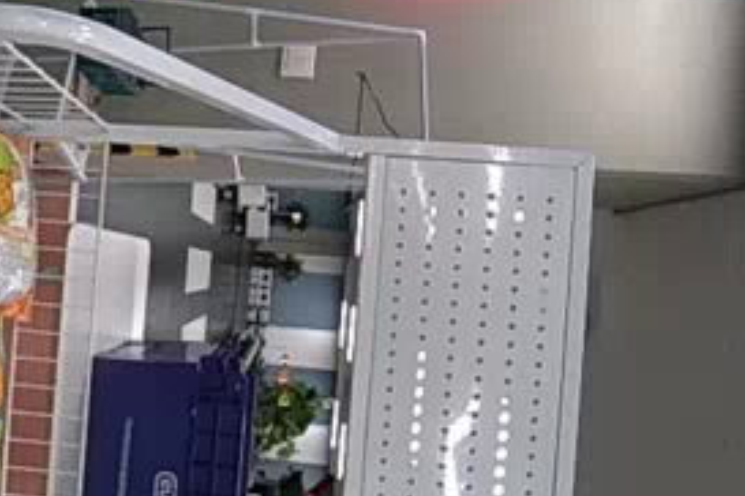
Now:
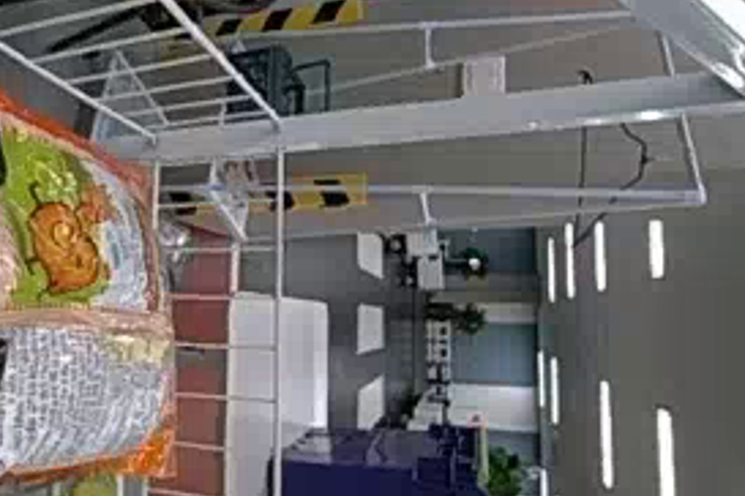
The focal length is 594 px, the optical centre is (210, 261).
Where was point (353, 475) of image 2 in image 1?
[155, 369]
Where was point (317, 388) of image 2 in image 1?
[136, 309]
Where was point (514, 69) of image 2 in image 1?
[321, 58]
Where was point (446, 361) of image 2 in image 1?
[265, 305]
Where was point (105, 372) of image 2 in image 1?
[11, 259]
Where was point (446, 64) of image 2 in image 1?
[269, 45]
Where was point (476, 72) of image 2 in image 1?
[293, 55]
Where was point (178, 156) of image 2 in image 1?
[44, 135]
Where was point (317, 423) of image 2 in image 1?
[135, 336]
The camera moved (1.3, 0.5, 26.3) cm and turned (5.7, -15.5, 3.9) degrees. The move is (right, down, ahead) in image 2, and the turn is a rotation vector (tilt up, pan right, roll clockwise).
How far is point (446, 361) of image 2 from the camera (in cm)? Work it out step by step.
In image 1: (265, 305)
Lens distortion: small
Without the rotation = (265, 305) rotated by (-5.7, 15.5, -3.9) degrees = (443, 360)
Disparity in x = 443 - 446 = -3 px, too small to triangulate
Estimated depth ≈ 1107.2 cm
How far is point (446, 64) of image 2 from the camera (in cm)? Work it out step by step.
In image 1: (269, 45)
Lens distortion: small
Without the rotation = (269, 45) rotated by (-5.7, 15.5, -3.9) degrees = (421, 90)
Disparity in y = 90 - 64 = 26 px
Pixels from centre = 90 - 261 = -171 px
Depth = (focal length · move down - pixels from centre · move ahead) / disparity = (594 · 0.5 - (-171) · 26.3) / 26 = (297 - (-4497.3)) / 26 = 4794.3 / 26 = 184.4 cm
